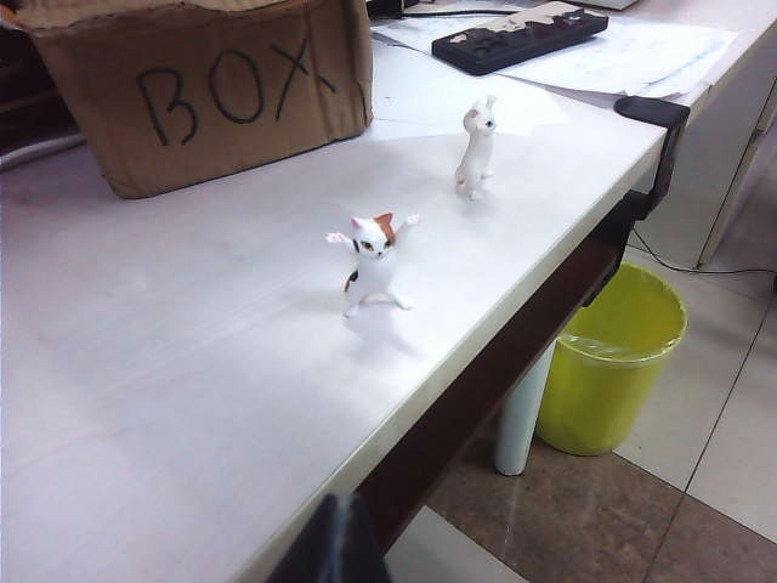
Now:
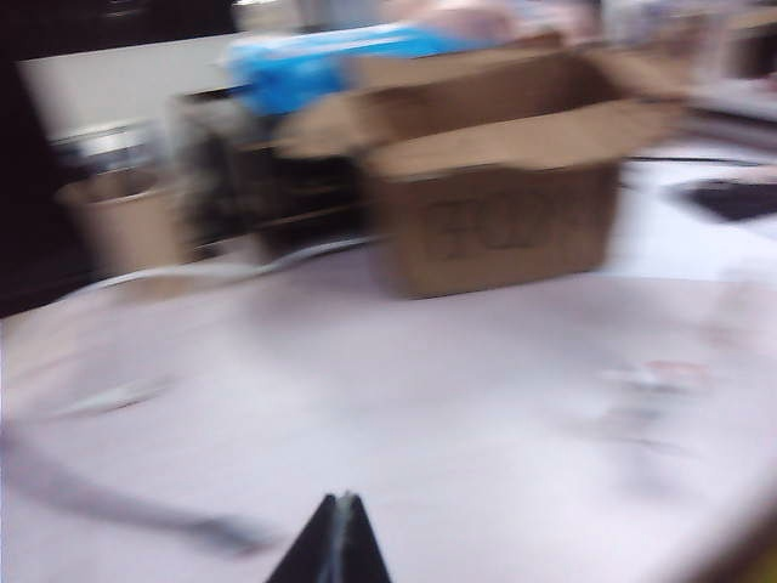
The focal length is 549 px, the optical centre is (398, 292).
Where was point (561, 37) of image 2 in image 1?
out of view
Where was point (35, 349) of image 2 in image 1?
out of view
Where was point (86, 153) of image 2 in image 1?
out of view
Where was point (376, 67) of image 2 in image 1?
out of view
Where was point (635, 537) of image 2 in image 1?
[355, 401]
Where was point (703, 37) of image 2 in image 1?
out of view
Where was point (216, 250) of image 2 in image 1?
out of view
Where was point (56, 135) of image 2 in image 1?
out of view
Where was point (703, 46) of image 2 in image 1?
out of view
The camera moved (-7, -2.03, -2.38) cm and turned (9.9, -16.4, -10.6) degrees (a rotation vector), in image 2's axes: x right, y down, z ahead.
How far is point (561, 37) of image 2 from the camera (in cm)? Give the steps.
Same point in image 1: out of view, so can't triangulate
Estimated depth ~ 47.7 cm
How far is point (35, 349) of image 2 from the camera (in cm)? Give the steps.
Same point in image 1: out of view, so can't triangulate
Estimated depth ~ 39.8 cm
